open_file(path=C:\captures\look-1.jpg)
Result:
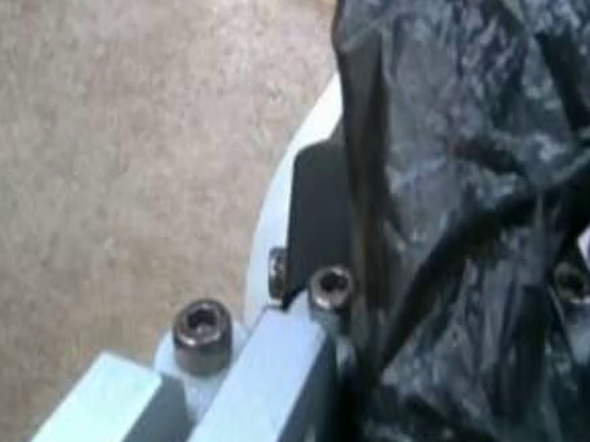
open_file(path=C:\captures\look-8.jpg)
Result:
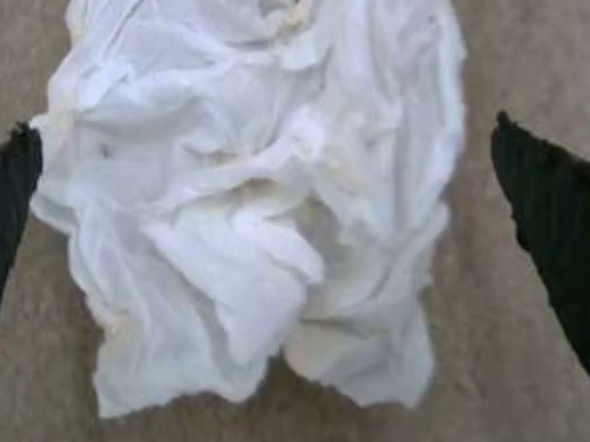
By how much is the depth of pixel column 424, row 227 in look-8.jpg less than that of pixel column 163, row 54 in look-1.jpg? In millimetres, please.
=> 469 mm
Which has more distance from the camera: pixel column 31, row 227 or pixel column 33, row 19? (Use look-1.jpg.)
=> pixel column 33, row 19
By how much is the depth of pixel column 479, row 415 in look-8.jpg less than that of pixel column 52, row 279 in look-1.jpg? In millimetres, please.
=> 338 mm
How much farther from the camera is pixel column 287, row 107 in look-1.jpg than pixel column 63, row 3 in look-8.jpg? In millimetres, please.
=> 456 mm
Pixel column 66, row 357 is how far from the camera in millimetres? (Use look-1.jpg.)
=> 482 mm
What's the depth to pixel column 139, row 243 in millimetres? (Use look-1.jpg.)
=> 527 mm
